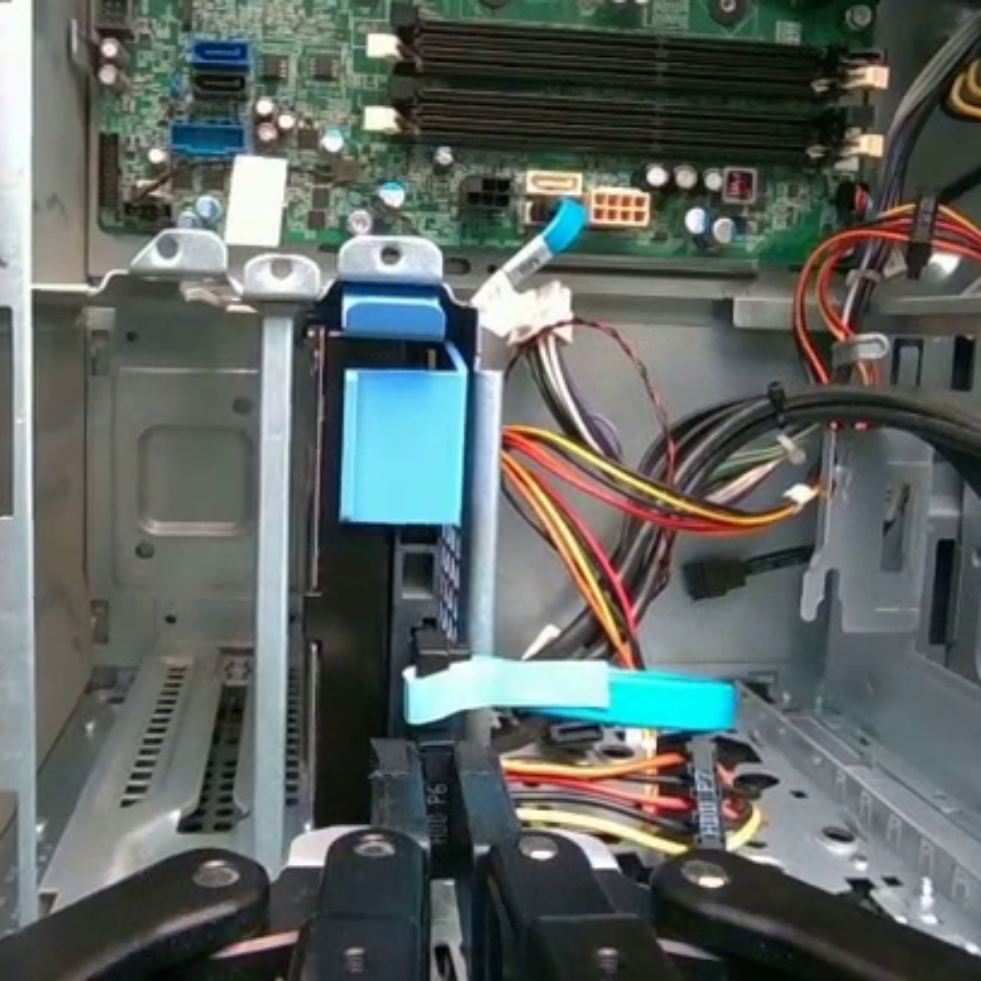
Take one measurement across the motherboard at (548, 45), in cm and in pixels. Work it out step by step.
Real span ~ 24.1 cm
Edge pixels: (97, 45), (869, 45)
Span in pixels = 869 - 97 = 772 px
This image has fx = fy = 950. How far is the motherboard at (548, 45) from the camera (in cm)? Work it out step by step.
Depth = focal length * real span / span in pixels = 950 * 24.1 / 772 = 29.7 cm
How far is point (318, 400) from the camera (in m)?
0.163
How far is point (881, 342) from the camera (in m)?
0.280
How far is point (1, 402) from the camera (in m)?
0.144
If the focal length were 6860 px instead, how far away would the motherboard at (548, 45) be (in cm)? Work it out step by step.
Depth = focal length * real span / span in pixels = 6860 * 24.1 / 772 = 214.2 cm
